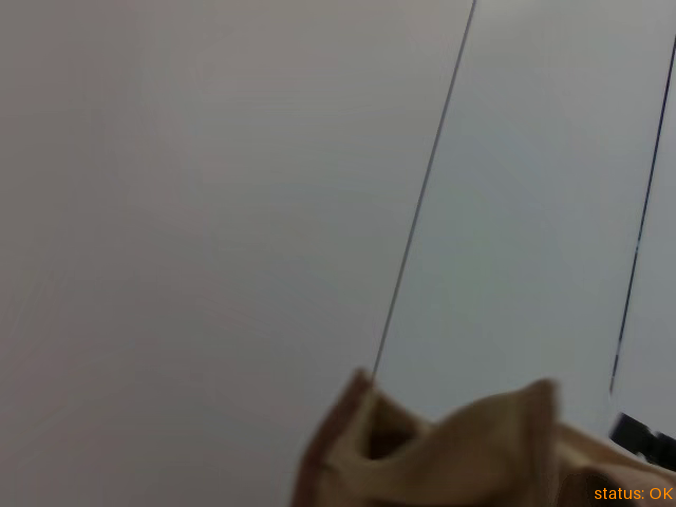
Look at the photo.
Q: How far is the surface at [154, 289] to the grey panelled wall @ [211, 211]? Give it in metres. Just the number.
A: 0.071
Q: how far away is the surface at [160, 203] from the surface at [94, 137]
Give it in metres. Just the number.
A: 0.059
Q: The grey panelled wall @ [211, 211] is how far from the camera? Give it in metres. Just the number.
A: 0.470
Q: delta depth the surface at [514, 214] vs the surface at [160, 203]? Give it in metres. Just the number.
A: 0.245
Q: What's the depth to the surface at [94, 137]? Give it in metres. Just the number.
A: 0.422
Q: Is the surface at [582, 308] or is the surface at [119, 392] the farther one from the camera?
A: surface at [582, 308]
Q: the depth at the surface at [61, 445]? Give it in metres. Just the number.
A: 0.407
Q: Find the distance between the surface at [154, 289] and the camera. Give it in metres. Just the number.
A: 0.444
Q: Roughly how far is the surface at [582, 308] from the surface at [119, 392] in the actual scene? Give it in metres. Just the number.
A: 0.558
